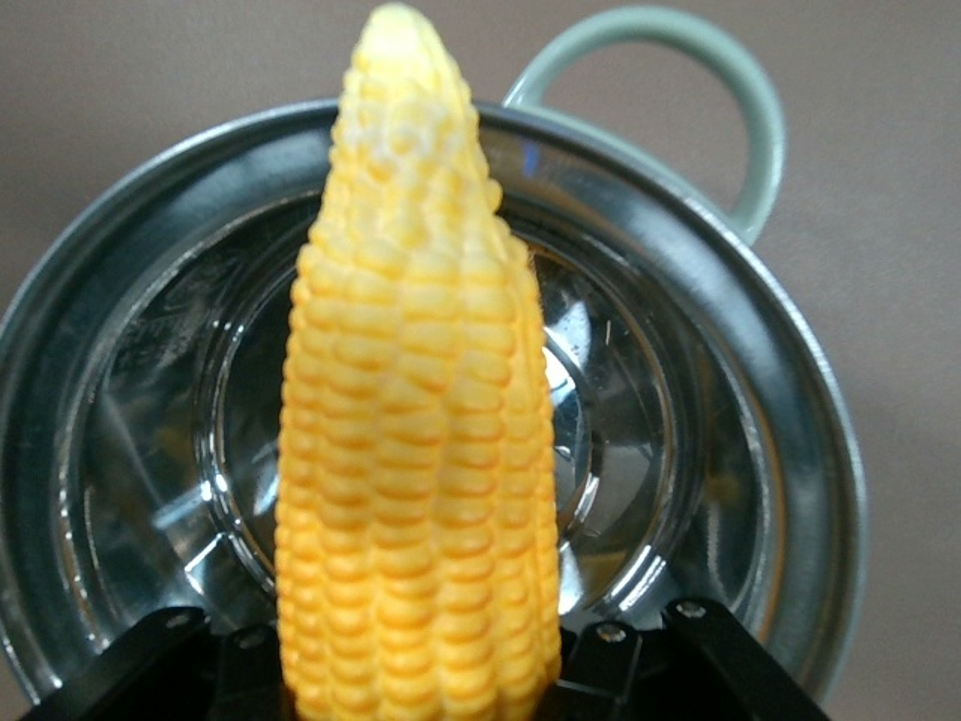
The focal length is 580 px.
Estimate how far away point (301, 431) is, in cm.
9.8
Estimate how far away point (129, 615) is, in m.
0.166
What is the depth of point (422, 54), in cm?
9.7
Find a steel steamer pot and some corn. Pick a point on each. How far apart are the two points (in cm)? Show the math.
Steel steamer pot: at (709, 466), depth ≈ 17.3 cm
Corn: at (418, 533), depth ≈ 9.4 cm
Difference in the image plane ≈ 7.8 cm
Depth difference = 17.3 − 9.4 = 7.9 cm
Distance = √(difference in the image plane² + depth difference²) = √(7.8² + 7.9²) = 11.1 cm
